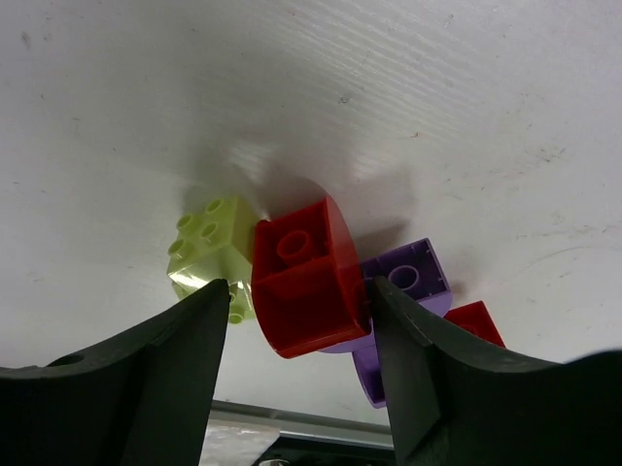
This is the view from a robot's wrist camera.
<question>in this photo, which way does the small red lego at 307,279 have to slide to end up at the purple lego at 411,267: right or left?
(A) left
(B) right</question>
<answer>B</answer>
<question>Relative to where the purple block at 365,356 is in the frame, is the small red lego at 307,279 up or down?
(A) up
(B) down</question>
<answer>A</answer>
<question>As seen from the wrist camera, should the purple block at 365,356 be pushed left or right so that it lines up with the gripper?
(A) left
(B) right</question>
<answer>A</answer>
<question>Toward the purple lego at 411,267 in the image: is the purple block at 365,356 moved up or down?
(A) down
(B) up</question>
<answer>B</answer>
